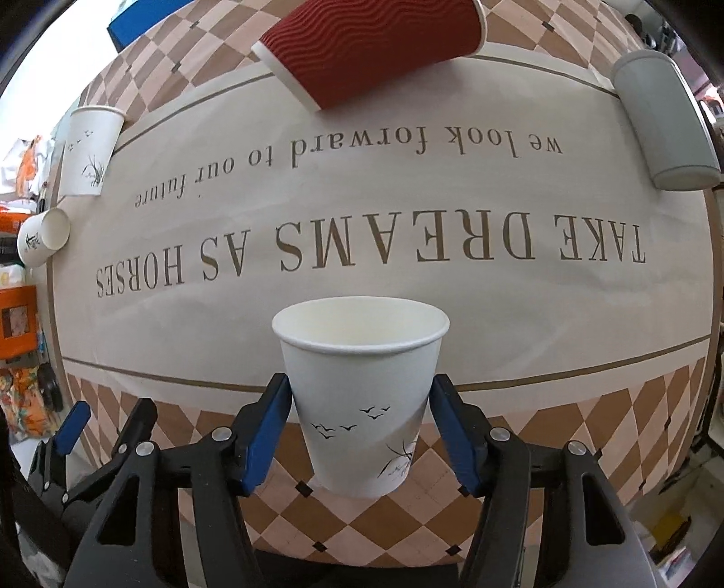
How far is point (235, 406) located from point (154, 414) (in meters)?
0.060

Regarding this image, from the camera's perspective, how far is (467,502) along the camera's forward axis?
0.522 feet

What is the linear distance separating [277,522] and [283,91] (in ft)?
1.111

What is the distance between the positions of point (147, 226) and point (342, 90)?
17.6 cm

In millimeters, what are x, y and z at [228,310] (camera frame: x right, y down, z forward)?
(-84, 2, 165)

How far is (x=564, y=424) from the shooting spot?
0.144 m

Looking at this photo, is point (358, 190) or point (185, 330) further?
point (185, 330)

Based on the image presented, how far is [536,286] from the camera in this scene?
0.139m

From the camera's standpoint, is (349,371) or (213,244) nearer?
(349,371)

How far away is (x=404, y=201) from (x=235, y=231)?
0.341ft

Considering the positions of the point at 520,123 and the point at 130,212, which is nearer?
the point at 520,123

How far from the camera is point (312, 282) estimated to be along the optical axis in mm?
155

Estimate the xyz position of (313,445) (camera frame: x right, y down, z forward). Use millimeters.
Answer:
(-20, 58, 106)

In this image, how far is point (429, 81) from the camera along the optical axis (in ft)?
0.431

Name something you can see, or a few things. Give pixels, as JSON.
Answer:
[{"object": "plant drawing", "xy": [97, 174]}, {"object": "grey cup", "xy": [665, 118]}, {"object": "red ribbed cup", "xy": [371, 50]}]

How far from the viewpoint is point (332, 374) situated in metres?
0.084

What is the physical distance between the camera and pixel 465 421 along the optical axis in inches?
3.04

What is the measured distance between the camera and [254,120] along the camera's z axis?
0.488 feet
